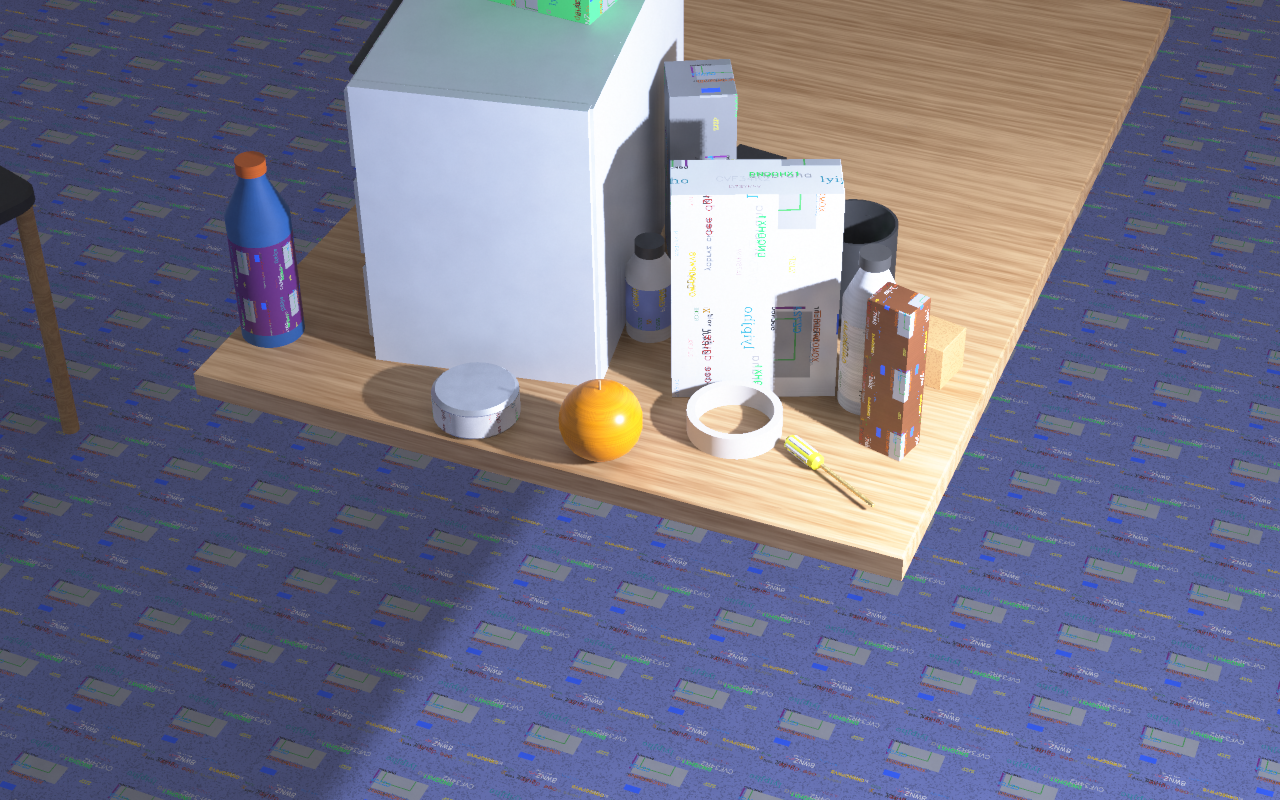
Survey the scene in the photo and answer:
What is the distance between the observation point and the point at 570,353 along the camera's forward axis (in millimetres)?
2170

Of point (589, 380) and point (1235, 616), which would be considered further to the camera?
point (1235, 616)

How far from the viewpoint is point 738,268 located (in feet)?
6.824

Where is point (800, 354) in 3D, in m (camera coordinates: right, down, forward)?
(0.155, -0.044, 2.141)

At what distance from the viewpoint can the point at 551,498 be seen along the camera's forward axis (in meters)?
3.488

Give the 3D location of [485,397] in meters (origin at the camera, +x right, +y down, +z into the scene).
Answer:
(-0.147, -0.002, 2.121)

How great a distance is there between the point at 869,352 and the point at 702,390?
0.605ft

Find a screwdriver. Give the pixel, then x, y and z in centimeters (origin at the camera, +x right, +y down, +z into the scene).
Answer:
[816,461], at (16.5, 5.7, 207.4)

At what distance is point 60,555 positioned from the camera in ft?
11.142

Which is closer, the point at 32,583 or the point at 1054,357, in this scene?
the point at 32,583

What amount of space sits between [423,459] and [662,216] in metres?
1.261

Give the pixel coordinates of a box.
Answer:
(894, 370)

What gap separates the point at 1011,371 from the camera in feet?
12.250

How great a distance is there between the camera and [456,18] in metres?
2.141

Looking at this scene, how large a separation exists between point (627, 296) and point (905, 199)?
39.6 cm

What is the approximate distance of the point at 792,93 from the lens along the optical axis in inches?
103.89

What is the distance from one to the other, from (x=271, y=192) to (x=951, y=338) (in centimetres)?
67.8

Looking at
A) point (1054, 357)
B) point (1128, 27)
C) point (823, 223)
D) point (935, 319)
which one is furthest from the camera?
point (1054, 357)

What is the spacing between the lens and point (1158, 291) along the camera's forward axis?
3913 millimetres
